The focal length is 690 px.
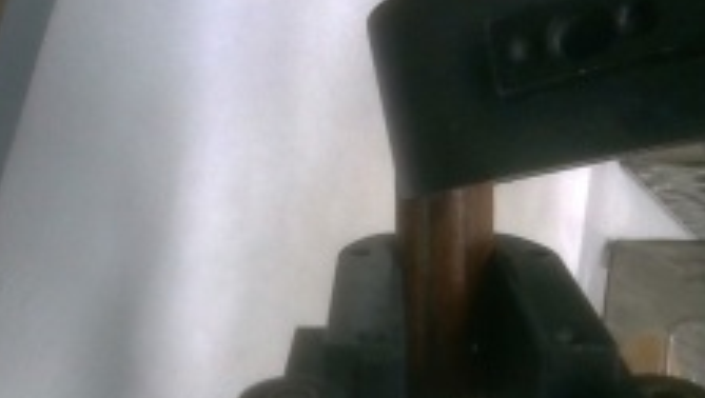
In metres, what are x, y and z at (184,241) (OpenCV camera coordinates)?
(-0.033, 0.009, 0.136)

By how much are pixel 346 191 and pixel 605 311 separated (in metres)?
0.166

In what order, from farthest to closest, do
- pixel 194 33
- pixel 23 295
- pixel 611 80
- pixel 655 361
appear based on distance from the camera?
pixel 655 361, pixel 194 33, pixel 23 295, pixel 611 80

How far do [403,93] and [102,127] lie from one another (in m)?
0.066

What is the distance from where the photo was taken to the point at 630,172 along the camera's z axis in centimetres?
31.9

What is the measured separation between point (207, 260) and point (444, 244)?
6.8 cm

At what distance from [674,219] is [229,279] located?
0.306 m

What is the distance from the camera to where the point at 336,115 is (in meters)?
0.169

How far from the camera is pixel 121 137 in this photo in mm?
126

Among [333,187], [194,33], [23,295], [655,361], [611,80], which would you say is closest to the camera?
[611,80]

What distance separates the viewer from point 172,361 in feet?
0.438

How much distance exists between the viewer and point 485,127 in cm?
7.6

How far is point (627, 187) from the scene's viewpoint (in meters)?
0.317

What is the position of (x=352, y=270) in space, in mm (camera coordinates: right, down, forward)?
(0, 10, 91)

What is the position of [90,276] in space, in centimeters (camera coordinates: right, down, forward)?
(-4.6, 1.4, 12.1)

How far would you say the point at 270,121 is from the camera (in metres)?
0.153

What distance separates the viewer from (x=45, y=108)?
11.6 centimetres

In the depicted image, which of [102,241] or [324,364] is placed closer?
[324,364]

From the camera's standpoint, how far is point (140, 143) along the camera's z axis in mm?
129

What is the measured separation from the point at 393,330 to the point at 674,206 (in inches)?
12.73

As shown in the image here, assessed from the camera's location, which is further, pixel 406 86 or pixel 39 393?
pixel 39 393

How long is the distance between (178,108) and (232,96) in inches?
0.54

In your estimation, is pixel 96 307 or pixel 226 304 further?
pixel 226 304
